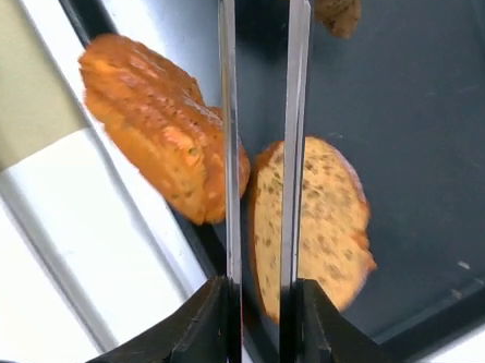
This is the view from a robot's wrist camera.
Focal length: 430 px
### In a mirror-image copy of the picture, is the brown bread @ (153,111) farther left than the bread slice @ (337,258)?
No.

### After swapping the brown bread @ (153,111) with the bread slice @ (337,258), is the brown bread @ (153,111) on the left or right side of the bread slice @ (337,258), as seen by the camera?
Right.

